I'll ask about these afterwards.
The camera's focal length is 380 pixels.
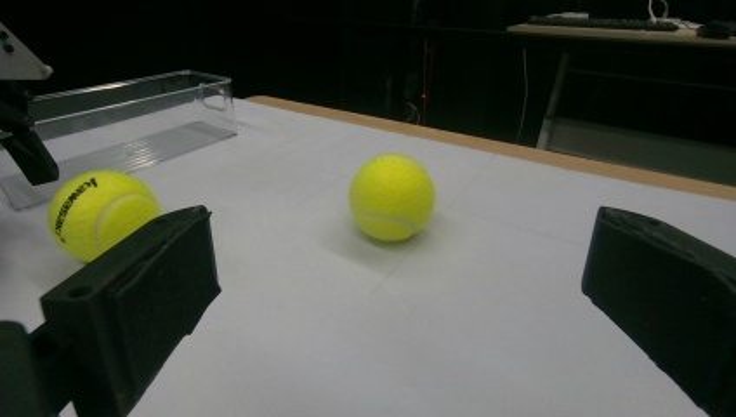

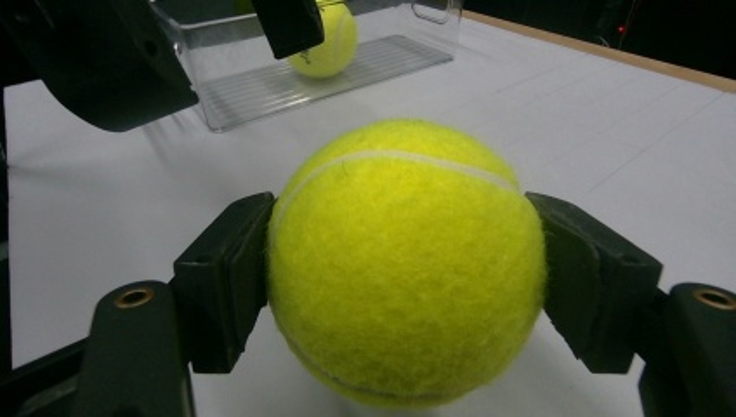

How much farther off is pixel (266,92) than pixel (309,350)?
The gap is 8.5 in.
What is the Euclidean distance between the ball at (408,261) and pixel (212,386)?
About 4.5 in, straight-line.
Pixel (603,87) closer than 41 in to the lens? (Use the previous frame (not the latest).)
No.
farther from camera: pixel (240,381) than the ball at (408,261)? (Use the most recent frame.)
Yes.
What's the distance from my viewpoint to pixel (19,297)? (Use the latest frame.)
About 6.4 in.
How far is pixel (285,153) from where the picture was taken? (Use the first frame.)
Estimated at 17.9 in.
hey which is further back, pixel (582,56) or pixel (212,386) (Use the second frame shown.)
Pixel (582,56), it's more distant.
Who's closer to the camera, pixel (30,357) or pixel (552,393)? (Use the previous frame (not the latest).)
Pixel (30,357) is nearer.
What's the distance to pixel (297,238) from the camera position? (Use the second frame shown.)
The camera is 2.4 in from pixel (297,238).
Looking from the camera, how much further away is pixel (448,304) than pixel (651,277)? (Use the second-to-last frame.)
Around 6.5 in deeper.
